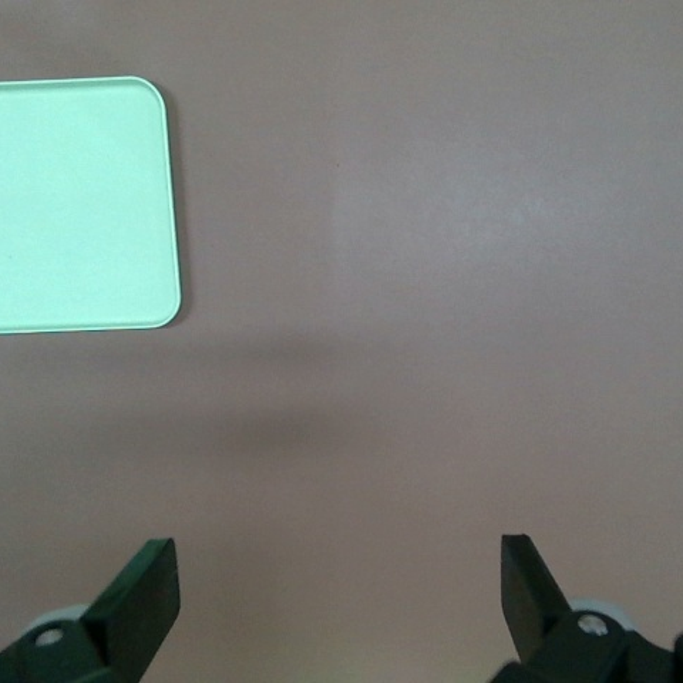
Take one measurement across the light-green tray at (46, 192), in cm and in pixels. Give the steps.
Real size ≈ 26.7 cm
Opposite edges: (40, 81), (49, 330)
Size in the image = √((49 − 40)² + (330 − 81)²) = 249 px
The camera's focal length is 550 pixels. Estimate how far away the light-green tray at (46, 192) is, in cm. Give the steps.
Depth = focal length × real size / size in the image = 550 × 26.7 / 249 = 59.0 cm
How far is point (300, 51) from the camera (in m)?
0.573
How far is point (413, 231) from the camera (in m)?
0.598
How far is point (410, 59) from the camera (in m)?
0.572
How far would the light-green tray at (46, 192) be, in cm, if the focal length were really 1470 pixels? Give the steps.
Depth = focal length × real size / size in the image = 1470 × 26.7 / 249 = 157.6 cm
